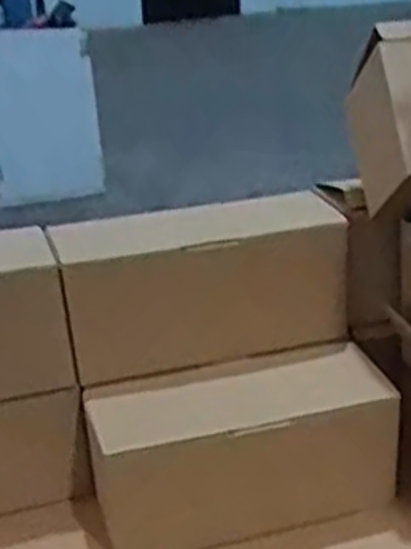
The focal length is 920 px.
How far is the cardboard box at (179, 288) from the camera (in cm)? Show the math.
Edges: (67, 307), (346, 255)
True size: about 21.7 cm
Size in the image = sqrt((346 - 67)^2 + (307 - 255)^2) = 284 px
Distance from the camera = focal length * true size / size in the image = 920 * 21.7 / 284 = 70.3 cm
